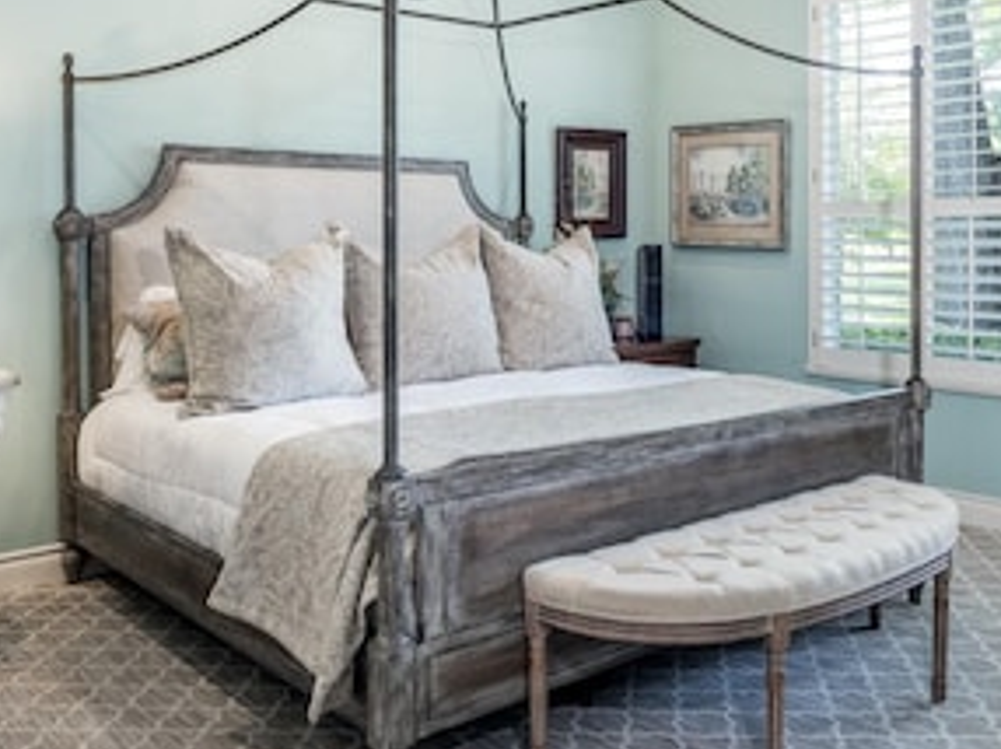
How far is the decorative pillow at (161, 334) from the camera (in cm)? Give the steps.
Edges: (147, 286), (176, 399)
Physical size ≈ 40.2 cm
Size in the image = √((176 - 147)² + (399 - 286)²) = 117 px
Focal length ≈ 1090 px
Distance = focal length · physical size / size in the image = 1090 · 40.2 / 117 = 374.5 cm
